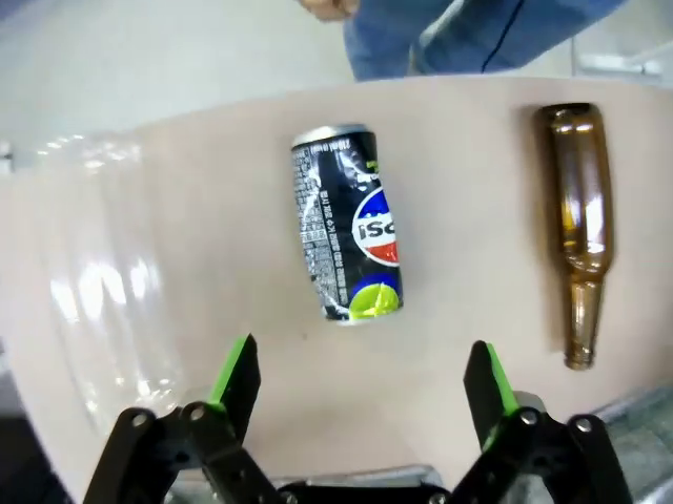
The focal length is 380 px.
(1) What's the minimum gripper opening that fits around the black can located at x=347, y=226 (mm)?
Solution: 54 mm
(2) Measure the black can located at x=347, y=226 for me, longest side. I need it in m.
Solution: 0.113 m
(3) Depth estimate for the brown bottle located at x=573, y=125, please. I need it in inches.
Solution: 8.0 in
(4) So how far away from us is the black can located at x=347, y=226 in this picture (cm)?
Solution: 21.6 cm
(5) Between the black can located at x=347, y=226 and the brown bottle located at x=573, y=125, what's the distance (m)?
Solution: 0.163 m
